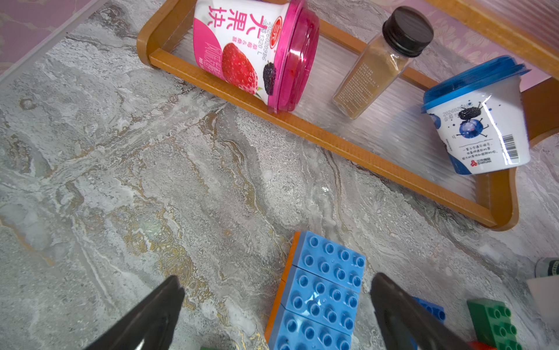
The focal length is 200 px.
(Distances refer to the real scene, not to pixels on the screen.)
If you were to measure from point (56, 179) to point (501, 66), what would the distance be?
0.466 metres

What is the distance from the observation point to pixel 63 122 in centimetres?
20.0

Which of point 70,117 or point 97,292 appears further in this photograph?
point 70,117

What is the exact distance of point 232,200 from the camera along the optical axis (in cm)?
21.5

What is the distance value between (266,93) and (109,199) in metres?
0.181

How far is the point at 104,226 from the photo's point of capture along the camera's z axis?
0.183 m

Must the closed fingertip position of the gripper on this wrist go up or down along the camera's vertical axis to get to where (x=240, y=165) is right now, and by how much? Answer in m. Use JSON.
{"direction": "up", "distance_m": 0.057}

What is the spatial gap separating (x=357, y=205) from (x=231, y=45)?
0.217m

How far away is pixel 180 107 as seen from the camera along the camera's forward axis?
233mm

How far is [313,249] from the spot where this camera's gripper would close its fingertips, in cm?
9.2

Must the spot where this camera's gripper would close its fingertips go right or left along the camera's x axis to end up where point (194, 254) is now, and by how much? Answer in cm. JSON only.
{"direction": "left", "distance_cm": 8.1}

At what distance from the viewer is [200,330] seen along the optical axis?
17.7 centimetres

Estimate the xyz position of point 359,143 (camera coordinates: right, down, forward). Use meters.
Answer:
(0.114, -0.037, 0.272)

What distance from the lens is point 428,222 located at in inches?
10.35

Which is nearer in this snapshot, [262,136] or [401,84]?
[262,136]

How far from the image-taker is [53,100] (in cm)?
20.4

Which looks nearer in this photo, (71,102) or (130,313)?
(130,313)

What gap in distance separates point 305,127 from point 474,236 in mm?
279

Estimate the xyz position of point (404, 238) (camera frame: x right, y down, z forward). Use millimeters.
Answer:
(161, 79, 248)

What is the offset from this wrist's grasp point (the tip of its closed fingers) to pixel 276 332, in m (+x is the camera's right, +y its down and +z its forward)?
(-0.001, 0.073, 0.066)

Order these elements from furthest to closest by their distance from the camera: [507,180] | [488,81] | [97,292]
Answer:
[507,180], [488,81], [97,292]

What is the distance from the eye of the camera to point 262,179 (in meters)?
0.230

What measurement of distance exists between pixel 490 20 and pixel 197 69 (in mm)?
248

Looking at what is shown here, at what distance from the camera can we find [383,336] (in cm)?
8.6

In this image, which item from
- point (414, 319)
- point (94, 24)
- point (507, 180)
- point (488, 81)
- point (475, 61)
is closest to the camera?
point (414, 319)

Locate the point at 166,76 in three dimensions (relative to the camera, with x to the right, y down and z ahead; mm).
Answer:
(-135, -110, 240)
